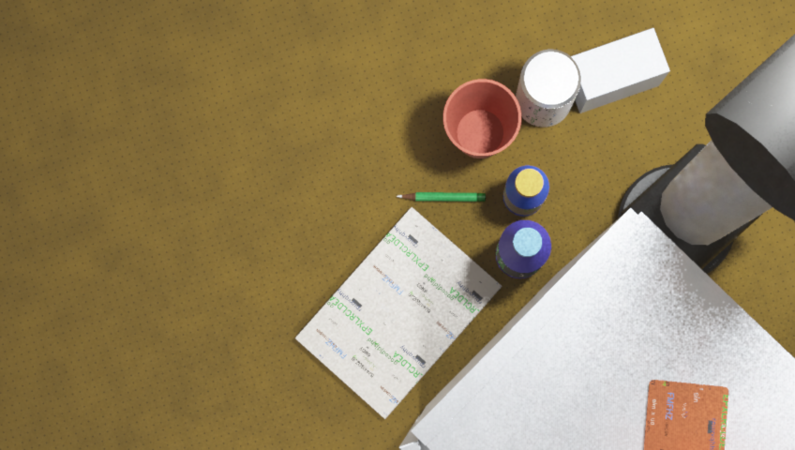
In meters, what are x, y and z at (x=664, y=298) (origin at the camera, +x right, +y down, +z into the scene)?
(0.183, 0.050, 0.924)

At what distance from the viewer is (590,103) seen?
1541 millimetres

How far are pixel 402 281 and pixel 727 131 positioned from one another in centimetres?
69.1

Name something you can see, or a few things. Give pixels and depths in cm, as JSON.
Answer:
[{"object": "bottle", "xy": [523, 248], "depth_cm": 141.5}]

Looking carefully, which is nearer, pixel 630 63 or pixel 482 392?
pixel 482 392

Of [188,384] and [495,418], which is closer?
[495,418]

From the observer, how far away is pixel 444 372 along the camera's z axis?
1.56 m

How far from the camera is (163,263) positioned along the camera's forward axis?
1588 mm

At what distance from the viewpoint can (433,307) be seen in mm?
1561

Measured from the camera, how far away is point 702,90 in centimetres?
158.5

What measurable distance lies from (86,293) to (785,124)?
0.95 meters

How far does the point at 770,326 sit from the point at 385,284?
446mm

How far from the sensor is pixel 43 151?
1.61 meters

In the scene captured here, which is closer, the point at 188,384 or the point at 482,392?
the point at 482,392

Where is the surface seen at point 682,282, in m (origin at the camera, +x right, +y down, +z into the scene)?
(0.195, 0.040, 0.925)

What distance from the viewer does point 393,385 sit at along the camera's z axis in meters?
1.55

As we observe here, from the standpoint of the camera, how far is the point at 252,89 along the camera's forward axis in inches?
63.23

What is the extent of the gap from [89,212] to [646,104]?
670 mm
